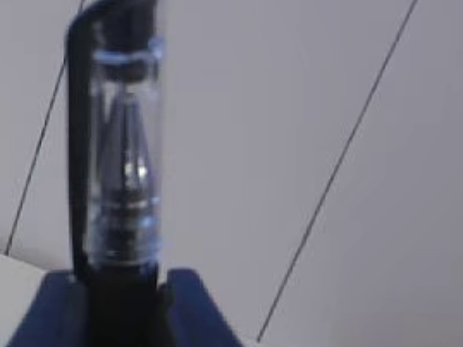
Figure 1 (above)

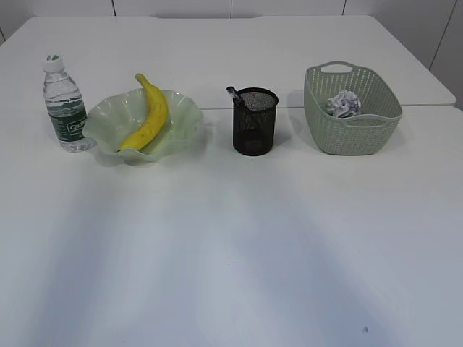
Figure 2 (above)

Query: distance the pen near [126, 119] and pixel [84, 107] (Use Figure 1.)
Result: roughly 0.6 cm
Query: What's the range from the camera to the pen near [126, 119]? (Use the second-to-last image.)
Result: Maybe 10.7 cm.
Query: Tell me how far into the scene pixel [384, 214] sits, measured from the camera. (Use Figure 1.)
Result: 115.6 cm from the camera.
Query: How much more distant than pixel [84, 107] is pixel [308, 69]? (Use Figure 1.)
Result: Pixel [308, 69] is farther by 97.6 cm.
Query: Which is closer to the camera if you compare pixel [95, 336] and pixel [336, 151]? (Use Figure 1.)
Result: Going with pixel [95, 336].
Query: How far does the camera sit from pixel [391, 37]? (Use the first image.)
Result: The camera is 105.2 cm from pixel [391, 37].
